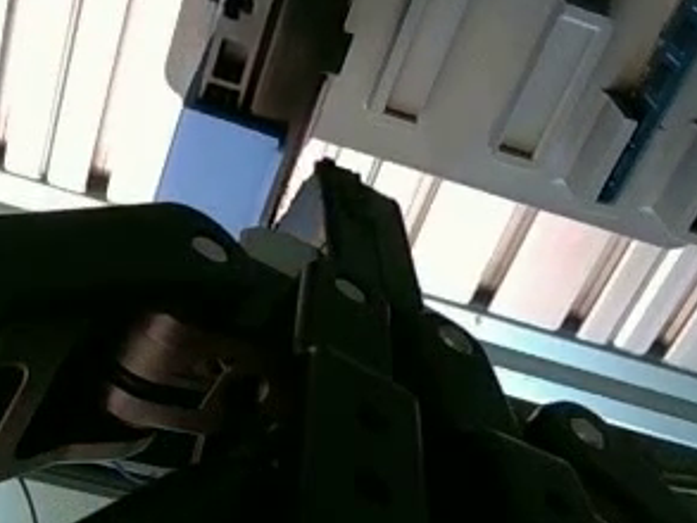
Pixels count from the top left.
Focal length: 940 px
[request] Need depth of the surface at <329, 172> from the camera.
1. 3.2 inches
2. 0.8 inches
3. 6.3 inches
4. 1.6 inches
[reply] 3.
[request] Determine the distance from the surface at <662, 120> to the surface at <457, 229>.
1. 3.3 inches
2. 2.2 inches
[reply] 1.
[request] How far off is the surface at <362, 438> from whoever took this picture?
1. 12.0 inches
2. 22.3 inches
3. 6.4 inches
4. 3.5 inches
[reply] 4.
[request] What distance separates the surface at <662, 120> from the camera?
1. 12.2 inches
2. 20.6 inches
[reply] 1.
